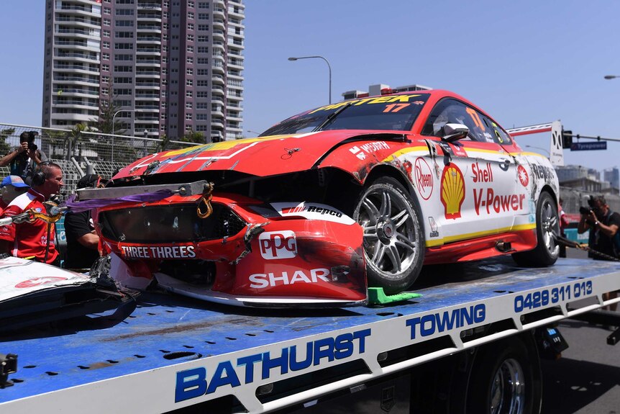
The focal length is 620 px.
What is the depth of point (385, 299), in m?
3.51
